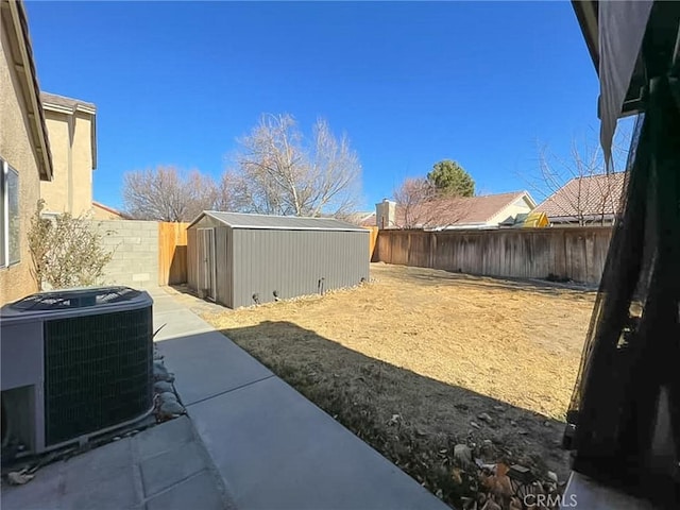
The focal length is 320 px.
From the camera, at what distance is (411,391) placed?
3.25 meters

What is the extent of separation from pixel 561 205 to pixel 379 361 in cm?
1489

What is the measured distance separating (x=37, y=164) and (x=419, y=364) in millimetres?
7901

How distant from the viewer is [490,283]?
1082 centimetres

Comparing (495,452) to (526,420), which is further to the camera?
(526,420)

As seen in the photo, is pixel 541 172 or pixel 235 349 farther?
pixel 541 172

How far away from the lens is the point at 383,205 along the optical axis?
74.4 feet

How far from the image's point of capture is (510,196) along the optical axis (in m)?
23.2

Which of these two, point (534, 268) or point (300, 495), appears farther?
point (534, 268)

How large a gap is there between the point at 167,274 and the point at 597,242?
13680mm

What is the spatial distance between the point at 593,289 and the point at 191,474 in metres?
11.1

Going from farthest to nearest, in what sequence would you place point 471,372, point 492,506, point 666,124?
point 471,372 > point 492,506 > point 666,124

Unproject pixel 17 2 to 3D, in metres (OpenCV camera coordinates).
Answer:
(-3.96, -3.10, 3.89)

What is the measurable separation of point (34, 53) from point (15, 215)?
8.61 ft

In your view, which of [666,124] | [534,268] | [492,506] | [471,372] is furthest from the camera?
[534,268]

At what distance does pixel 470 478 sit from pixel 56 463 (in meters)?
2.73

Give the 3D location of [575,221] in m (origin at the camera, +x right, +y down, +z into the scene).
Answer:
(10.27, -1.46, 13.83)

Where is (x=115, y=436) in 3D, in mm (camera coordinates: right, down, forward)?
(-1719, 1386, 2424)

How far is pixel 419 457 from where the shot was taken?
7.38ft

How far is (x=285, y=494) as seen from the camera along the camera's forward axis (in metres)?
1.88

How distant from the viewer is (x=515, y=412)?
2.86 meters

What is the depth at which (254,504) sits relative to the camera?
181cm

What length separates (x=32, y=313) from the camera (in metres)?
2.12
